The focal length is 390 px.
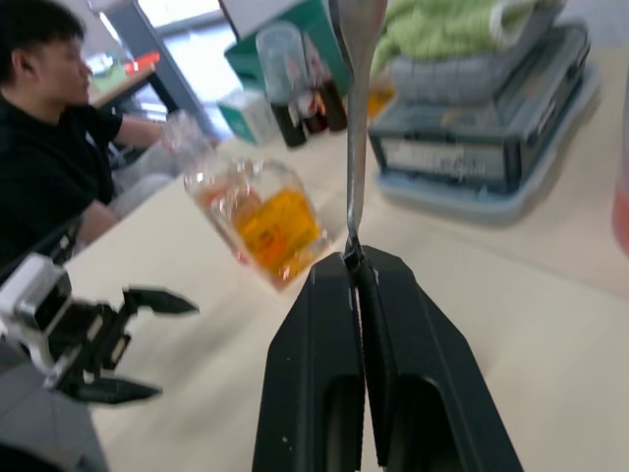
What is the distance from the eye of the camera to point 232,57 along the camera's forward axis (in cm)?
68.2

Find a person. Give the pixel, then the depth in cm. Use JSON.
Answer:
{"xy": [49, 147], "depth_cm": 89.2}

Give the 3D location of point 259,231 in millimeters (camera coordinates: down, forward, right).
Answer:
(-2, 394, -56)

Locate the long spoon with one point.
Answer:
(354, 117)

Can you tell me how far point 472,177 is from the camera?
39.3 centimetres

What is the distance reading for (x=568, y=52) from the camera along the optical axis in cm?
39.9

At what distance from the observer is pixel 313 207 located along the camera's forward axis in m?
0.420

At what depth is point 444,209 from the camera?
0.409 meters

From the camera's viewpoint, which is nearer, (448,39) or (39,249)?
(39,249)

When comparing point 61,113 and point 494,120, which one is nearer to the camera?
point 494,120

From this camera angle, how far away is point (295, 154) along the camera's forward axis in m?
0.650

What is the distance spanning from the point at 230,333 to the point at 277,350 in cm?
37.1

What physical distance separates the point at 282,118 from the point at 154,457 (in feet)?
1.605

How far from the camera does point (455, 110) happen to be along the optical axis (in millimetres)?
395

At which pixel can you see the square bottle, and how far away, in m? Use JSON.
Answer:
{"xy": [263, 217], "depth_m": 0.393}

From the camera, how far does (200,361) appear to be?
0.403 metres

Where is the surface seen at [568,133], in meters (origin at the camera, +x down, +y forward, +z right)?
(-0.118, 0.449, 0.299)

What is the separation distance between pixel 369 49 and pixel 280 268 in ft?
1.160

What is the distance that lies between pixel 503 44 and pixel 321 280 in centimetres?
36.5
